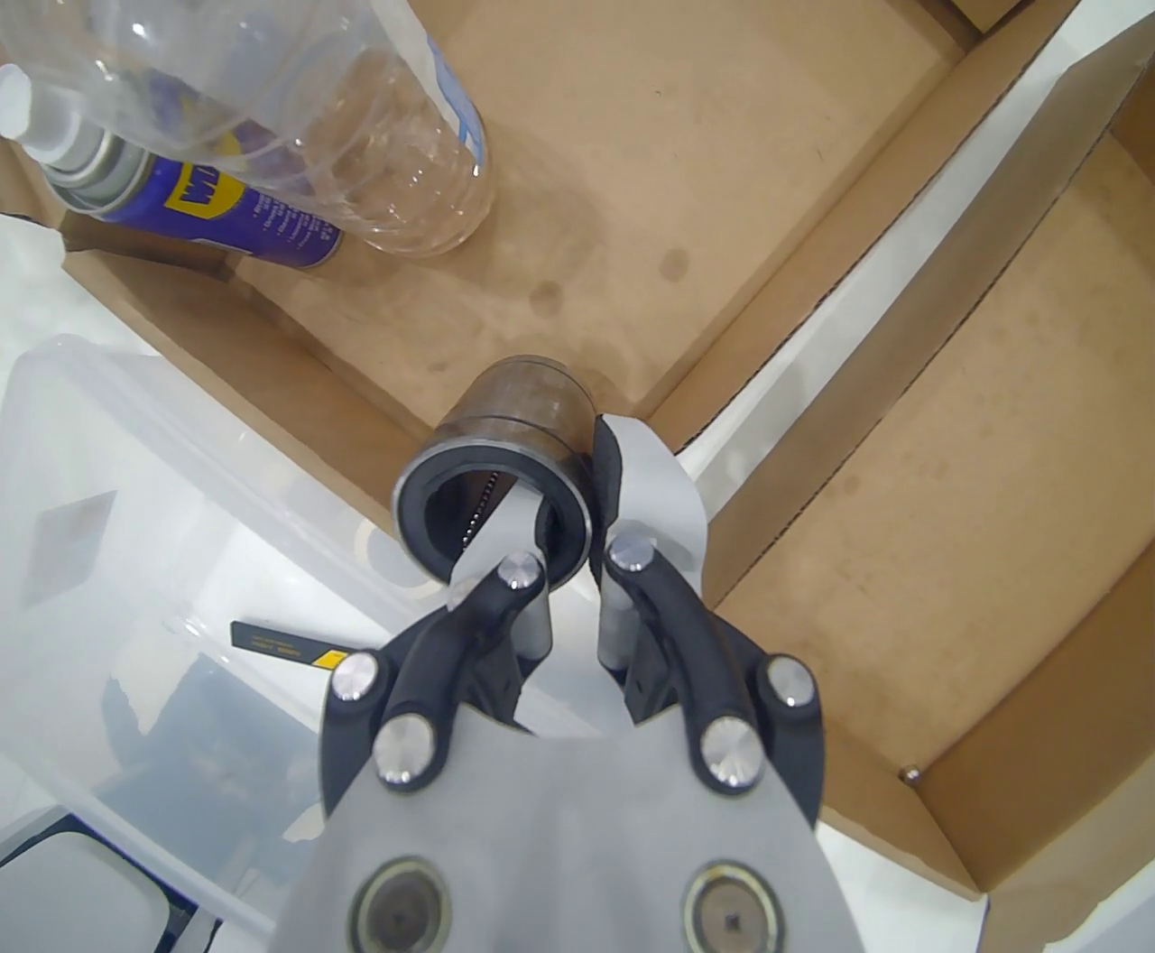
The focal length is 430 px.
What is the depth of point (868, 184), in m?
0.152
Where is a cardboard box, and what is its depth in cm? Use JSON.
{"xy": [691, 189], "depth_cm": 17.6}
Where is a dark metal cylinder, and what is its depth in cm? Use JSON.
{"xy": [523, 421], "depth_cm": 11.0}
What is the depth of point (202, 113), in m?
0.066
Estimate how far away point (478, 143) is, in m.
0.148
